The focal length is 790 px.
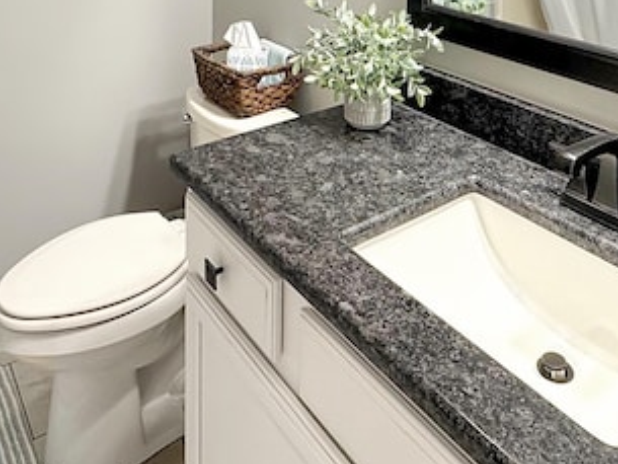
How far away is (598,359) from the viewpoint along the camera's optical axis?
106 cm

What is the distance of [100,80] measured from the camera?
7.58 ft

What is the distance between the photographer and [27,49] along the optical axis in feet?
7.10

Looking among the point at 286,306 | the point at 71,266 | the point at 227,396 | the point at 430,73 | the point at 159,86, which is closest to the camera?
the point at 286,306

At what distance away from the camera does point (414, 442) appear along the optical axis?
84cm

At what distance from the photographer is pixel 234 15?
2314 millimetres

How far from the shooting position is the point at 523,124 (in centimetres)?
134

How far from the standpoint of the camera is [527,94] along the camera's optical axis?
137cm

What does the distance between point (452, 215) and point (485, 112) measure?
0.29 m

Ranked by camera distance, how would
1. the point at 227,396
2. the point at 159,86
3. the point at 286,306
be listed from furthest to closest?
the point at 159,86 > the point at 227,396 > the point at 286,306

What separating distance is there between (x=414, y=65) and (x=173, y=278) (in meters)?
0.77

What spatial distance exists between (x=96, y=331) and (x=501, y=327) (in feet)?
3.06

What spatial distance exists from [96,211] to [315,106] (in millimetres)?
837

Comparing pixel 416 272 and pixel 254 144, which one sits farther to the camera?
pixel 254 144

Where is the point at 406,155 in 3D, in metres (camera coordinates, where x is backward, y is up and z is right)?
(-1.38, 0.14, 0.17)

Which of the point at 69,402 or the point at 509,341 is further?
the point at 69,402

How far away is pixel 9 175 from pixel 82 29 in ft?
1.50

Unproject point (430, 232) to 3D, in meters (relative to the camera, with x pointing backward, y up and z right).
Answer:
(-1.20, 0.00, 0.19)

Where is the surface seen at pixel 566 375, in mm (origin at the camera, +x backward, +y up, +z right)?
(-1033, -184, 334)

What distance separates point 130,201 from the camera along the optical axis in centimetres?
251

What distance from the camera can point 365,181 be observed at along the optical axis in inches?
50.0

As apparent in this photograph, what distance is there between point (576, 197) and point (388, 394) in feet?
1.55

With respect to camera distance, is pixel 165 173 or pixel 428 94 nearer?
pixel 428 94
